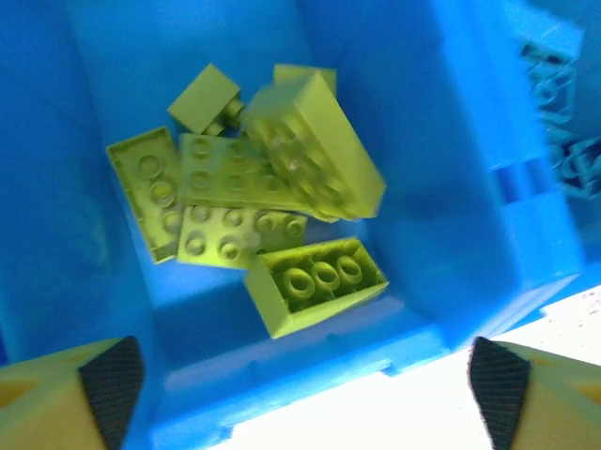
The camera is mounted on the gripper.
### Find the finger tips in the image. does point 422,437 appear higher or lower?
Lower.

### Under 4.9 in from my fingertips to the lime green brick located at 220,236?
Yes.

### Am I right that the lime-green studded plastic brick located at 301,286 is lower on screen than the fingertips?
No.

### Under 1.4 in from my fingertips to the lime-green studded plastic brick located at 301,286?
No.

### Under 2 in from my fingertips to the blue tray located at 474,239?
No.

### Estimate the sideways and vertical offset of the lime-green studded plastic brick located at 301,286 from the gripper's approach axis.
0.1 in to the left, then 0.8 in down.

